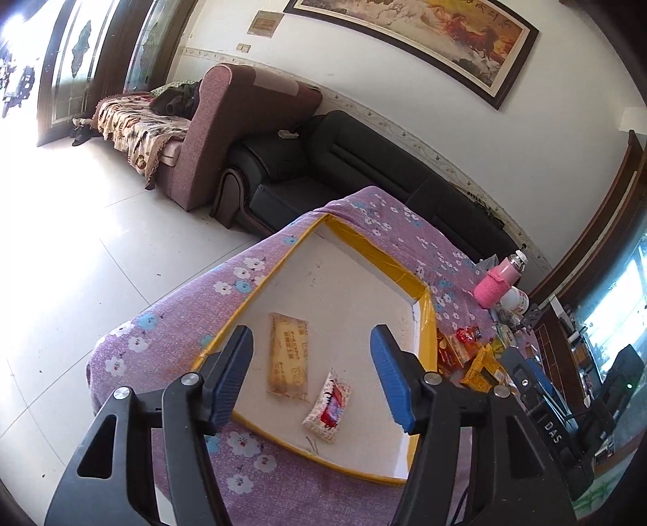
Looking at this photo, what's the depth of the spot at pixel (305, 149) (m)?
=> 1.566
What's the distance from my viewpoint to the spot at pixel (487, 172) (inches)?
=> 54.8
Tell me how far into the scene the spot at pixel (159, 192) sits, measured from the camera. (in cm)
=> 140.8
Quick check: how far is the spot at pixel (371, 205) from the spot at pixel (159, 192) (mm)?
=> 1449
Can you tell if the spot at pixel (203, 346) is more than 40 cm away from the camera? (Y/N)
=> N
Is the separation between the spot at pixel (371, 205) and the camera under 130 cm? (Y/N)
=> Y
